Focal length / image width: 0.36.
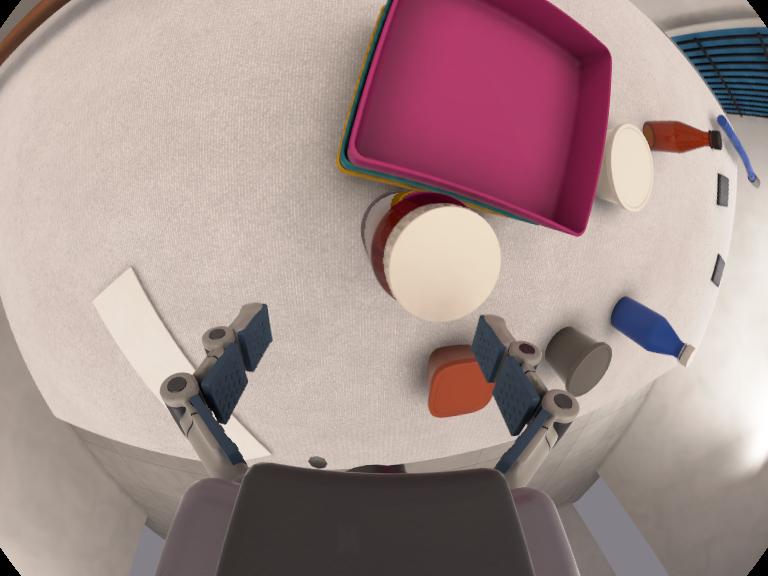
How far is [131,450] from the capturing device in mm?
1293

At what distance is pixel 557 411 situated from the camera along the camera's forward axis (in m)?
0.07

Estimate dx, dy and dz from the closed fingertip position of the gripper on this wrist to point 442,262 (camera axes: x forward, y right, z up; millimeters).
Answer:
(18, 39, 35)

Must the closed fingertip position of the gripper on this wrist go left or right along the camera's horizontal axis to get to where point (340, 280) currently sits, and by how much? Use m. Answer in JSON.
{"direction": "left", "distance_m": 0.041}

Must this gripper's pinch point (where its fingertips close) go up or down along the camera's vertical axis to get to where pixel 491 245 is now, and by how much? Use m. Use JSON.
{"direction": "up", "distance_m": 0.046}

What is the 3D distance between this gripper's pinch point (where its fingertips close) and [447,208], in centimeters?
7.5

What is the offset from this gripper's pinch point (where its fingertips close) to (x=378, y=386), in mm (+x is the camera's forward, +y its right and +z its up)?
(221, -2, -112)

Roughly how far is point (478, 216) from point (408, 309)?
0.07 meters

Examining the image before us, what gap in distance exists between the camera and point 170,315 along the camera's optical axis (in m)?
0.28

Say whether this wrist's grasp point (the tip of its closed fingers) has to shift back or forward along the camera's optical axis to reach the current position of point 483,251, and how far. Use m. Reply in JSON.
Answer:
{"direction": "forward", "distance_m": 0.019}

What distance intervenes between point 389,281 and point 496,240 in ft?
0.23

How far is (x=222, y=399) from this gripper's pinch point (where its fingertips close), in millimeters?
79

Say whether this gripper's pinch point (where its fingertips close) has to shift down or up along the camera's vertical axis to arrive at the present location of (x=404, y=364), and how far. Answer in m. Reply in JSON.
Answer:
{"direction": "down", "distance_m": 0.079}

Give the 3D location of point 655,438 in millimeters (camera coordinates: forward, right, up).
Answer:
(1792, 3168, -1756)

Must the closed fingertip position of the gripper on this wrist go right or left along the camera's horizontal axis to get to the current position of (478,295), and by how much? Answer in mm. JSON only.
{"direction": "right", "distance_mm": 65}

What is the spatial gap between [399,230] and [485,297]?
7.0 cm

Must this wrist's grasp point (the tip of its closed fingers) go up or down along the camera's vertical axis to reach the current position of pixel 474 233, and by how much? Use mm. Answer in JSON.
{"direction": "up", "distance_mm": 52}

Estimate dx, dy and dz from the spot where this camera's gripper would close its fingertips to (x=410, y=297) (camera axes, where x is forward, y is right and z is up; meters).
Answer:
(0.023, 0.021, 0.015)

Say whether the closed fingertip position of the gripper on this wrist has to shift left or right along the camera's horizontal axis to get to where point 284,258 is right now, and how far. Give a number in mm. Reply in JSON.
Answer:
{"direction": "left", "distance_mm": 100}

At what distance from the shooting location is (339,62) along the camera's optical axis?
8.47 inches
